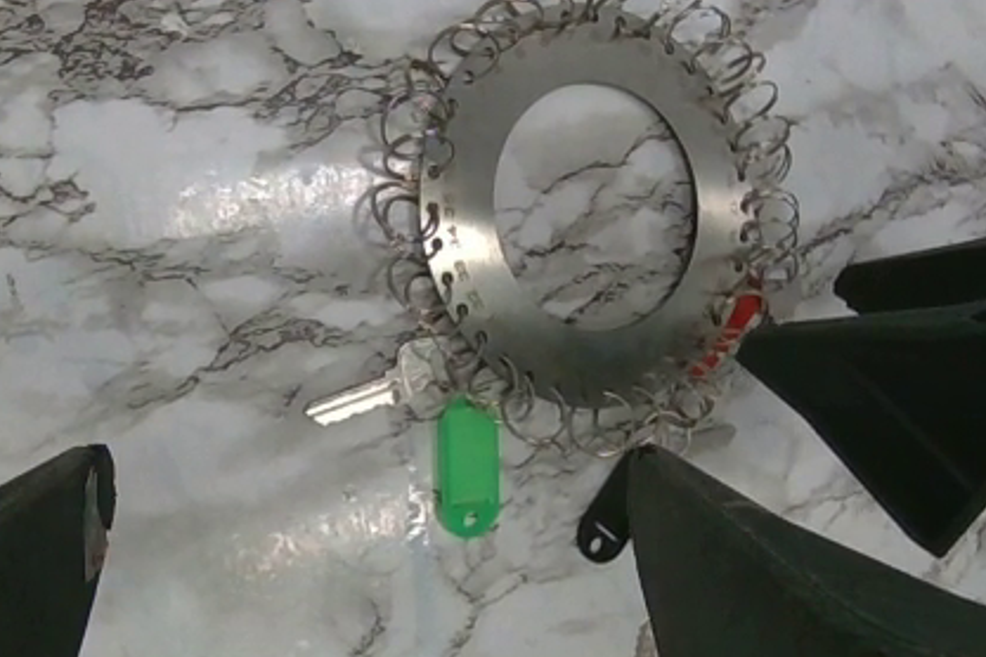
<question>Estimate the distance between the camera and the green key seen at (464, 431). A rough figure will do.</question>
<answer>31 centimetres</answer>
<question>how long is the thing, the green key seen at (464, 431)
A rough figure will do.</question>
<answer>5 centimetres</answer>
